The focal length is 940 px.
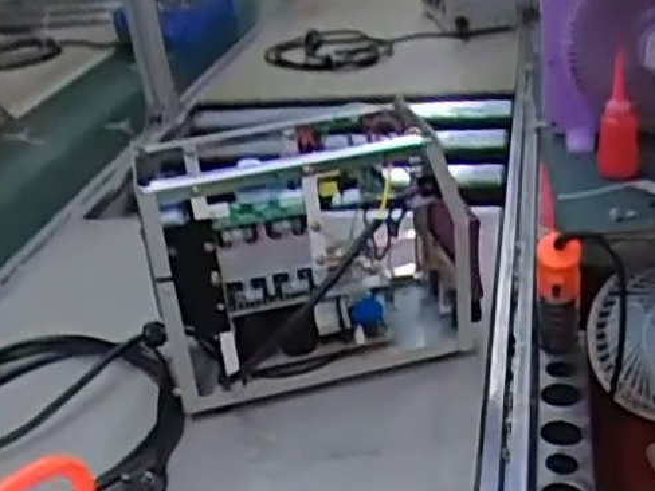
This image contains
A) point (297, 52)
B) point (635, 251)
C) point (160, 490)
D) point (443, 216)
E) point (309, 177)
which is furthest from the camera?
point (297, 52)

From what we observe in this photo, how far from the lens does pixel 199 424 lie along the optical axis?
2.968ft

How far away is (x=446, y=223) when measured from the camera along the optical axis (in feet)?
3.278

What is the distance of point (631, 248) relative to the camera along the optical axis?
42.85 inches

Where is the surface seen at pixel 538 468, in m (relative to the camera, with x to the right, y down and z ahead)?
(0.186, 0.197, 0.816)

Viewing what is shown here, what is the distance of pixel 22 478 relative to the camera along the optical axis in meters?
0.409

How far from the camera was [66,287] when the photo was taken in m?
1.470

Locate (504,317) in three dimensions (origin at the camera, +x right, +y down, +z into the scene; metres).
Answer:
(0.192, 0.078, 1.014)

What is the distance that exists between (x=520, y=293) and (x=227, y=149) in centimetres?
35.8

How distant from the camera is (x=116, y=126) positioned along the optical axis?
69.84 inches

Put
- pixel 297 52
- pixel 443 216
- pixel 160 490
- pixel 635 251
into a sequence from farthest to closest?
pixel 297 52
pixel 635 251
pixel 443 216
pixel 160 490

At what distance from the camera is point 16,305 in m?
1.484

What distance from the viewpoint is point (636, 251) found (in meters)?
1.097

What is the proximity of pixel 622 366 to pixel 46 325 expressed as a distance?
0.870m

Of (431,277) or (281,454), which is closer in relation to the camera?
(281,454)

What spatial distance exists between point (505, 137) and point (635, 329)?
18.42 inches

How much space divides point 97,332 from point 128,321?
1.96 inches

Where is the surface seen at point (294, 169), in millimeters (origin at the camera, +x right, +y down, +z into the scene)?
(-30, -70, 876)

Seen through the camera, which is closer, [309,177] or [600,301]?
[309,177]

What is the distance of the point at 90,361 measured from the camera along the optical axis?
1062 mm

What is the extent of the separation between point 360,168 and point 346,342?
0.179 meters

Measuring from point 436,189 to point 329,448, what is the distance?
260 millimetres

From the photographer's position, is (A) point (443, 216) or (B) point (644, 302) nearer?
(A) point (443, 216)
